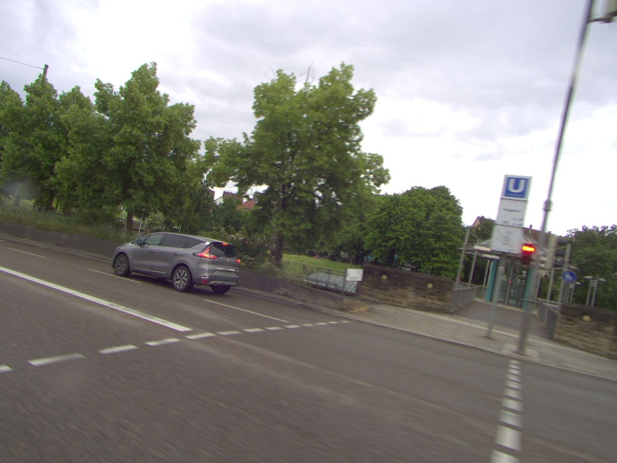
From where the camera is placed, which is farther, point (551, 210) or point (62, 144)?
point (62, 144)

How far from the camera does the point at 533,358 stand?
31.2ft

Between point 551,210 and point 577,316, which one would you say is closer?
point 551,210

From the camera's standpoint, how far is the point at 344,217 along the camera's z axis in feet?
44.1

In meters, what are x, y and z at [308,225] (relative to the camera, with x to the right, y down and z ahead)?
(-0.02, -0.21, 13.70)

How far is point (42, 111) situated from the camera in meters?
23.1

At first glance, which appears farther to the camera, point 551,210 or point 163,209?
point 163,209

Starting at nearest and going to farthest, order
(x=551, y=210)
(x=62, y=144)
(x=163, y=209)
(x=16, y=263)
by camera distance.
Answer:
(x=551, y=210) < (x=16, y=263) < (x=163, y=209) < (x=62, y=144)

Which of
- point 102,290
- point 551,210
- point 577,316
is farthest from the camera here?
point 577,316

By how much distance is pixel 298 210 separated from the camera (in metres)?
13.6

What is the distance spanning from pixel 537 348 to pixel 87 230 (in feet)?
70.0

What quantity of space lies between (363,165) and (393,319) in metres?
5.21

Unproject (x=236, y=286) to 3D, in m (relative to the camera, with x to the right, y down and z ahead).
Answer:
(-2.07, 1.51, 10.81)

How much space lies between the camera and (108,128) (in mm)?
18039

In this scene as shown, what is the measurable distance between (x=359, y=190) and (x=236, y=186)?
15.8 feet

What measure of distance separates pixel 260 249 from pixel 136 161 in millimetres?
7716

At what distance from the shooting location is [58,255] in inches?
685

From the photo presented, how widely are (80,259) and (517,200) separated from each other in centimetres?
1778

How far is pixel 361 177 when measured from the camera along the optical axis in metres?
14.1

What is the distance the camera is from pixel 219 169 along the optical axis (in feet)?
44.2

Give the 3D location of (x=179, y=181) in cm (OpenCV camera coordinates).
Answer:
(-693, -256, 2028)

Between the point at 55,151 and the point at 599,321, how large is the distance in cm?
2898

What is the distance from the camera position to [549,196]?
983 cm
